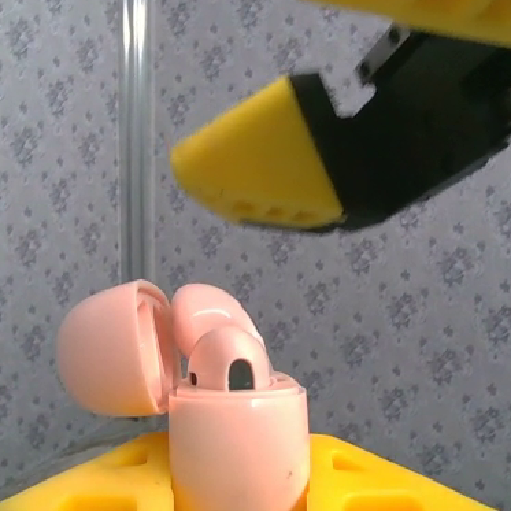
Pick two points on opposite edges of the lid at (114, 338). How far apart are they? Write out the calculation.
Actual size: about 1.9 cm
Edge pixels: (106, 291), (127, 416)
Size in pixels = sqrt((127 - 106)^2 + (416 - 291)^2) = 127 px
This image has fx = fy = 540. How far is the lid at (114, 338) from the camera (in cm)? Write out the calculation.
Distance = focal length * actual size / size in pixels = 540 * 1.9 / 127 = 8.1 cm
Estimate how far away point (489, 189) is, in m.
0.63
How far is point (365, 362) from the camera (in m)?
0.73
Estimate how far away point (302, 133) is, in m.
0.20
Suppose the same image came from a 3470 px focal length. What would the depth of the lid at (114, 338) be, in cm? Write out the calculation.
Distance = focal length * actual size / size in pixels = 3470 * 1.9 / 127 = 51.9 cm
